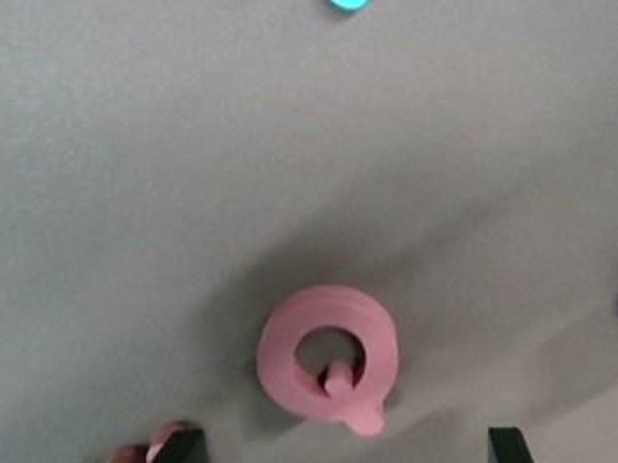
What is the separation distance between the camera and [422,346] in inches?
6.58

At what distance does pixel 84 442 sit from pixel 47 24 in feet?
0.331

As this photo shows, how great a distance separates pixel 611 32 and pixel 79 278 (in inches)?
5.14

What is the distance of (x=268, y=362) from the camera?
6.32 inches

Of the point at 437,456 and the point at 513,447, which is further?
the point at 437,456

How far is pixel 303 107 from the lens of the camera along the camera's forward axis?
0.148 m

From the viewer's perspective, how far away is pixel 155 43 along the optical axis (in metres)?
0.146

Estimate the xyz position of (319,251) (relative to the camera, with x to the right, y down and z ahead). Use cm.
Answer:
(0.3, 0.5, 16.0)

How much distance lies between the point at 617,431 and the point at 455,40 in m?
0.110

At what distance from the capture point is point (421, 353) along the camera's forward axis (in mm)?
168

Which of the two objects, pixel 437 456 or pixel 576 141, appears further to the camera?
pixel 437 456

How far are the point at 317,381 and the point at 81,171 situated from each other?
0.073m

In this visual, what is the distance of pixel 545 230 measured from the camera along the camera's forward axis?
0.155 m

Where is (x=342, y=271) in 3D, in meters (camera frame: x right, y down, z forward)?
(0.008, 0.009, 0.161)

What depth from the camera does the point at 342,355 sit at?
0.550 ft

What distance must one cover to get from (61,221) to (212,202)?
34 millimetres

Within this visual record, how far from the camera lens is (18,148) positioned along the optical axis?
15.5 cm

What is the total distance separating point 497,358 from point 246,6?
0.101 meters

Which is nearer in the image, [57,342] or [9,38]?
[9,38]

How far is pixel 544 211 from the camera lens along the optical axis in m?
0.154

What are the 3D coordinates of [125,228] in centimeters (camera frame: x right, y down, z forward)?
(-4.0, -0.1, 16.0)
